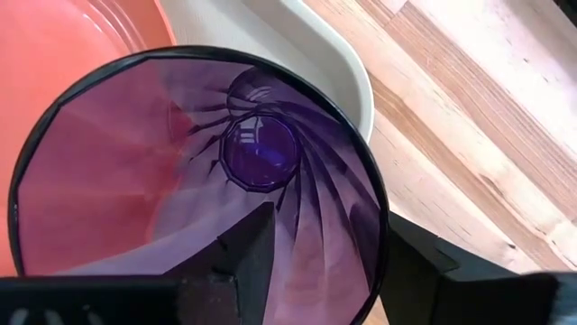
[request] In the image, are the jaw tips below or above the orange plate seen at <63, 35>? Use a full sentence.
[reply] The jaw tips appear below the orange plate seen at <63, 35> in the image.
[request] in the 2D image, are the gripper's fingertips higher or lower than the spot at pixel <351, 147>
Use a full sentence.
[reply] In the 2D image, the gripper's fingertips appear lower than the spot at pixel <351, 147>.
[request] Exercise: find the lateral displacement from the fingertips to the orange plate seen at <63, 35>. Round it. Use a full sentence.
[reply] Laterally, the orange plate seen at <63, 35> lies away from the gripper tips by 0.17 m to the left.
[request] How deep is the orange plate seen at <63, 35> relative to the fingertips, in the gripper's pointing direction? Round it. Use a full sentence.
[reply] Counting only the direction the gripper points, the orange plate seen at <63, 35> is ahead of the jaw tips by 0.12 m.
